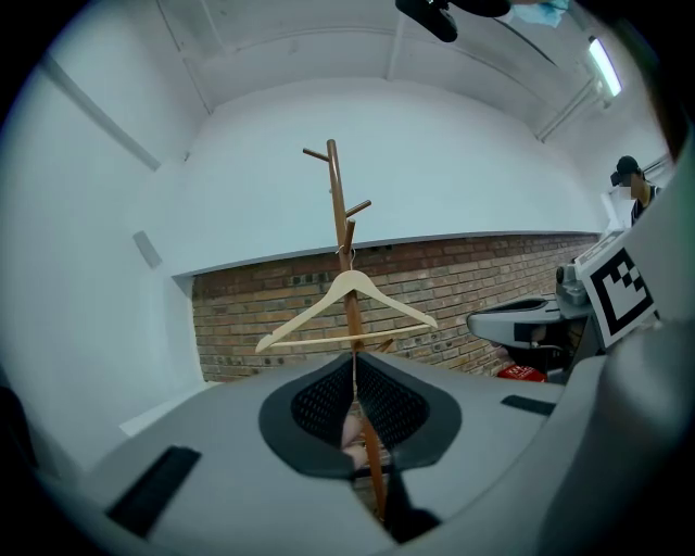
Query: How far does the camera sit from the spot at <292, 222>? Roughly is fine.
Result: 71 centimetres.
Query: The spot at <262, 229> or the spot at <439, 373>, farther from camera?
Result: The spot at <262, 229>.
Query: Find the distance between the spot at <449, 213> and the spot at <262, 229>. Roughly is fine.
Result: 92 centimetres.
Query: does the camera sit more than 40 centimetres from the spot at <456, 280>
Result: Yes.
Query: How far does the camera sit from the spot at <449, 213>? Roughly is fine.
Result: 74 centimetres.
Query: How far is the spot at <491, 354> from me, looking through this camera? Roughly is fine.
Result: 76 centimetres.
